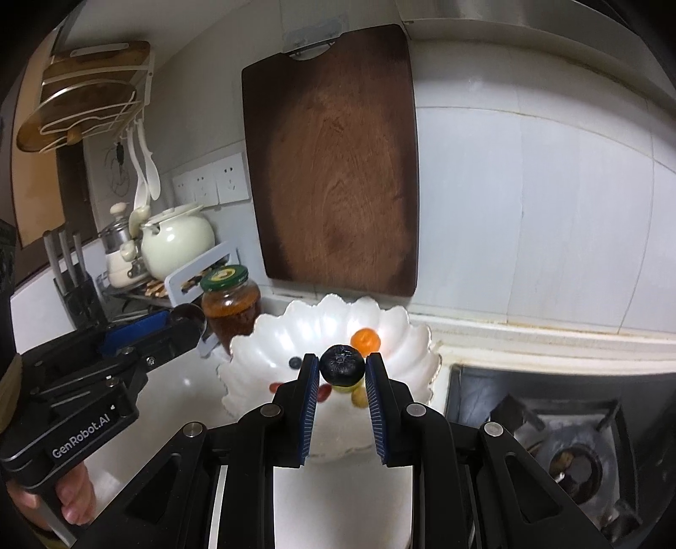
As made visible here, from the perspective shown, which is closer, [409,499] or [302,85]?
[409,499]

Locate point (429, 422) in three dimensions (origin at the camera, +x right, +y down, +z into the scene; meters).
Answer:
(0.027, 0.041, 0.070)

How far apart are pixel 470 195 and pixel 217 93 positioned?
1.569ft

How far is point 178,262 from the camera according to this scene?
0.403m

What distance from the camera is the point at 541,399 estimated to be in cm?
25.8

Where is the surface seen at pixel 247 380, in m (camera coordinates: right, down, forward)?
(-0.131, 0.126, 0.332)

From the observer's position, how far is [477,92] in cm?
22.3

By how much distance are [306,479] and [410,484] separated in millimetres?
112

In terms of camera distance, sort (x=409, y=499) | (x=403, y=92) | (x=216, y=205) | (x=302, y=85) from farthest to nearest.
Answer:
(x=216, y=205) → (x=302, y=85) → (x=403, y=92) → (x=409, y=499)

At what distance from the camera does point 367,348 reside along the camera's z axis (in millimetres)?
371

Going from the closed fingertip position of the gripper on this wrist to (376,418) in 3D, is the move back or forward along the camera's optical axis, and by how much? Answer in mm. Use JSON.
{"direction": "back", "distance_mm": 43}

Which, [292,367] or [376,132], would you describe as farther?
[292,367]

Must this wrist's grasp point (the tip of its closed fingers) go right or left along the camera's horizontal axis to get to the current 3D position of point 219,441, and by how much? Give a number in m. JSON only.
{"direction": "left", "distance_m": 0.040}

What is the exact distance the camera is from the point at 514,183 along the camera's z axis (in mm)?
262

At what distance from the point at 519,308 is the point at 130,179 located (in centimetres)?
88.4

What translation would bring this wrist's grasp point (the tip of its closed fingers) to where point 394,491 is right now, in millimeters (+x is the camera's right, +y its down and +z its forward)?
(54, 173, 78)

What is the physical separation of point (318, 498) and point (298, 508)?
0.024 meters

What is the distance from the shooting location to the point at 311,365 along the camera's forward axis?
11.2 cm

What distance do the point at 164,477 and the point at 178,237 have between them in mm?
446

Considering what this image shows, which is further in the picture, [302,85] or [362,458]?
[302,85]

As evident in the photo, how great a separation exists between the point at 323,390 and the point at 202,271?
0.321 m

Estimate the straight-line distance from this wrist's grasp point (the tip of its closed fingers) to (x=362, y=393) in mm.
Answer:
203

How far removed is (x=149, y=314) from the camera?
5.41 inches

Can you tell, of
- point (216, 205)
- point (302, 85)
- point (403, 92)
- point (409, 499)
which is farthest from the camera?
point (216, 205)

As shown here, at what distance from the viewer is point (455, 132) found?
0.264 metres

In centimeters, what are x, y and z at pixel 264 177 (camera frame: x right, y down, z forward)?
(-12.2, -18.0, 37.4)

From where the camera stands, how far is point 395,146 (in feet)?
0.917
